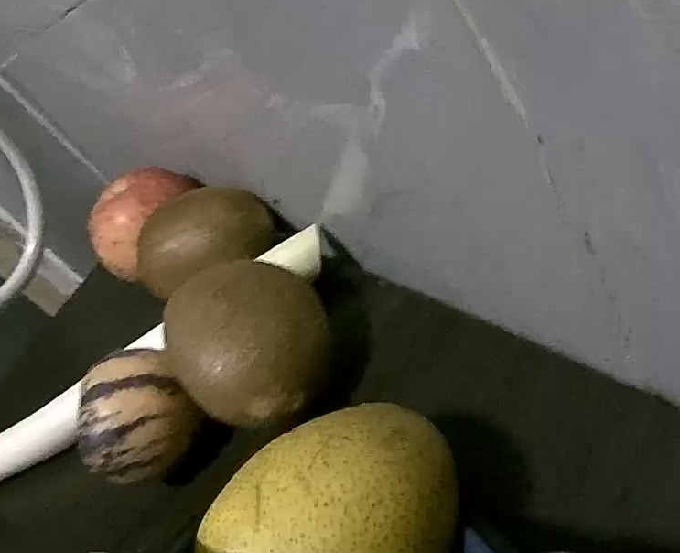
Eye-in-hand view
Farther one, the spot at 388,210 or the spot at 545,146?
The spot at 388,210.
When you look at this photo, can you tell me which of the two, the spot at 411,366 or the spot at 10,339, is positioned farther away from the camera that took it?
The spot at 10,339.
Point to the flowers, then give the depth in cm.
The camera can't see the flowers from here.
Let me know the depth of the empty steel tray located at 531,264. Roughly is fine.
I'd need a view that shows the empty steel tray, and this one doesn't.
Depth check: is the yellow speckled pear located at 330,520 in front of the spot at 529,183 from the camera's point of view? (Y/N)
Y.
